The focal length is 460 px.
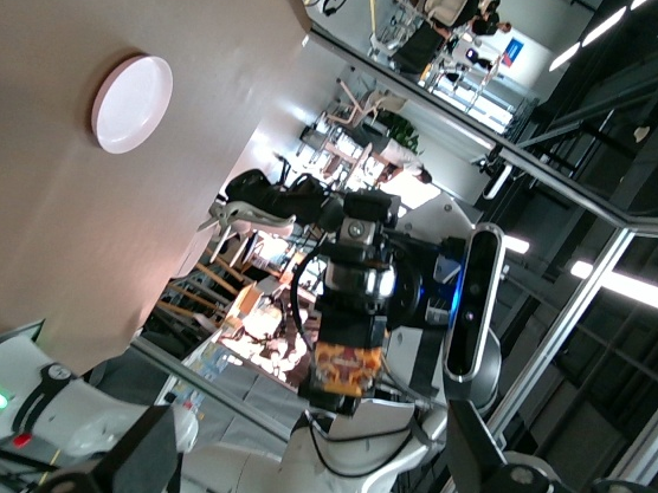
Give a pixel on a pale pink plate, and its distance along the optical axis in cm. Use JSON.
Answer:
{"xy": [131, 104], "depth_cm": 73.5}

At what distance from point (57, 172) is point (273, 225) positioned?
1548 mm

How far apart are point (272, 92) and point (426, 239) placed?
1079 millimetres

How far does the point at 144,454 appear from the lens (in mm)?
129

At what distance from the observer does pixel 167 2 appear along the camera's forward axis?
0.700 m

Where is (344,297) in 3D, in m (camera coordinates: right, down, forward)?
(0.010, 0.032, 0.290)

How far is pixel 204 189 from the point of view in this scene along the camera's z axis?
1216 mm

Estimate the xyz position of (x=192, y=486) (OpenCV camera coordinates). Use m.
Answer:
(-0.211, 0.372, 0.719)

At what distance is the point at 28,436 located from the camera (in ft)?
2.499

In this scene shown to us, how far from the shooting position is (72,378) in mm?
792

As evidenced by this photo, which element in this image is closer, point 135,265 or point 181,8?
point 181,8

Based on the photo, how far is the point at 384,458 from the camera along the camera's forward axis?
540 mm

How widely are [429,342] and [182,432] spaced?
71.4 centimetres

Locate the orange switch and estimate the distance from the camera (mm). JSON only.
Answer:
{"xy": [348, 367], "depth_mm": 297}

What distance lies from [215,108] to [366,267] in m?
0.863

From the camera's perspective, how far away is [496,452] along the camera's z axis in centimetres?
11.7

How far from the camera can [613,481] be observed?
0.099 meters

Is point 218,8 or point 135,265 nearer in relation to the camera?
point 218,8

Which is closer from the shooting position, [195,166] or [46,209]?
[46,209]

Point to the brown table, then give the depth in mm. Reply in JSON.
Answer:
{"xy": [45, 211], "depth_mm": 700}
